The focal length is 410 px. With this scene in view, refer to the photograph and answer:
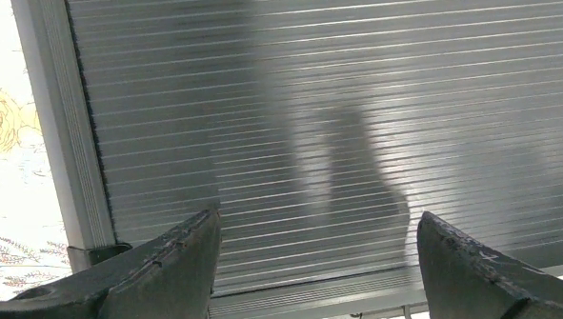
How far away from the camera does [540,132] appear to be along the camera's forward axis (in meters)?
0.16

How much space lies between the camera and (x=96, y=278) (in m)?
0.09

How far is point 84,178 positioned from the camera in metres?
0.15

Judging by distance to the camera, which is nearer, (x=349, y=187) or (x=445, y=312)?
(x=445, y=312)

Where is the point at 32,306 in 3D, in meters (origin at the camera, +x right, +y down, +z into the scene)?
(-0.037, 0.022, 0.065)

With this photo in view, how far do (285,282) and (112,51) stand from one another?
10.6 centimetres

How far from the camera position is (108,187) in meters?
0.15

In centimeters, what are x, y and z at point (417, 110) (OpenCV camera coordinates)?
(5.3, -1.9, 15.4)

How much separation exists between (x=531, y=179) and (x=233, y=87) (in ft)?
0.41

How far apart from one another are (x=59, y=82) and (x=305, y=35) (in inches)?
3.35

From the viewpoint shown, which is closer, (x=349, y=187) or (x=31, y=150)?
(x=349, y=187)

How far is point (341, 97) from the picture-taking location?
15.1cm

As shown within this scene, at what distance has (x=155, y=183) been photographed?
15.4cm

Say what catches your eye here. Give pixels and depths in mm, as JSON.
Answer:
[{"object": "ribbed lid", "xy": [374, 78], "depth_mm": 151}]

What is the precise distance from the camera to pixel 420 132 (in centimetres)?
15.5

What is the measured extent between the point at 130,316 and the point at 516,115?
15.2cm

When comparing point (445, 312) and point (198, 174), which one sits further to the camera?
point (198, 174)

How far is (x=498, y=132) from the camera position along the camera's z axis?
6.18 inches
